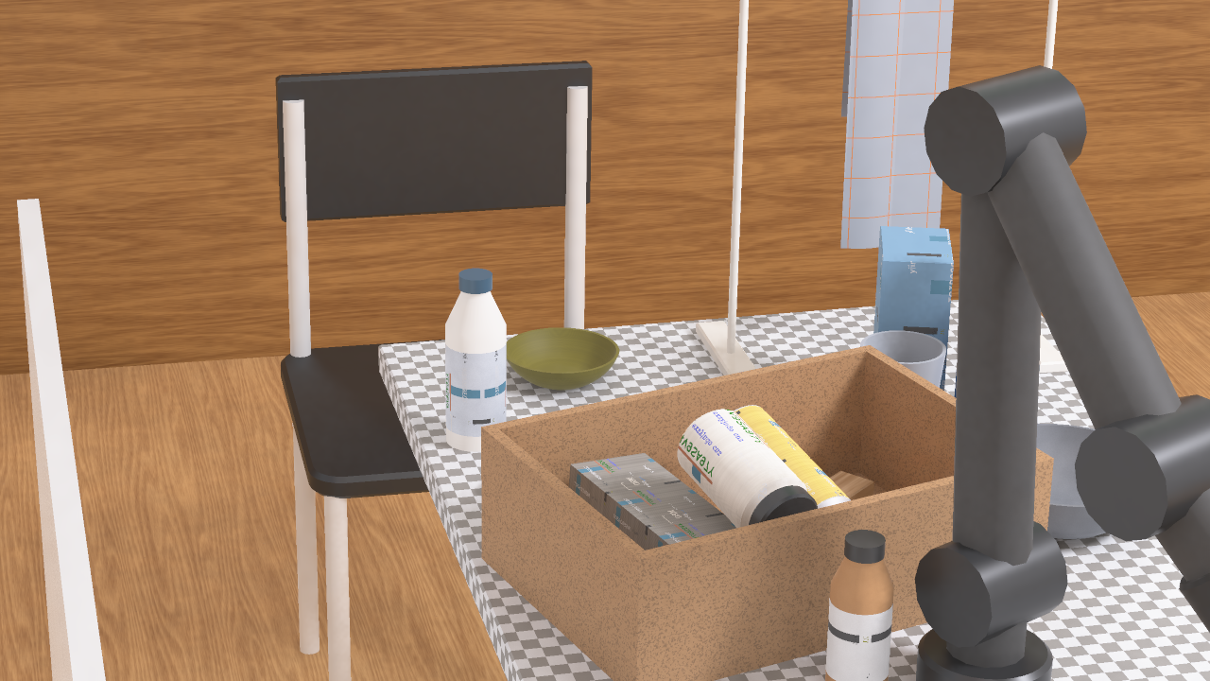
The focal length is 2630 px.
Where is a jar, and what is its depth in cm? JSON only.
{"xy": [740, 470], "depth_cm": 202.3}
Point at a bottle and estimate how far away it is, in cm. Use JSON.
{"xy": [860, 612], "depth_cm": 194.4}
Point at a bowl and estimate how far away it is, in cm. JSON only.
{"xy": [561, 357], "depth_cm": 255.3}
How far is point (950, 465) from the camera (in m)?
2.207
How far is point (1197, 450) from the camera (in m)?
1.692
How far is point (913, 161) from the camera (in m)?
2.513
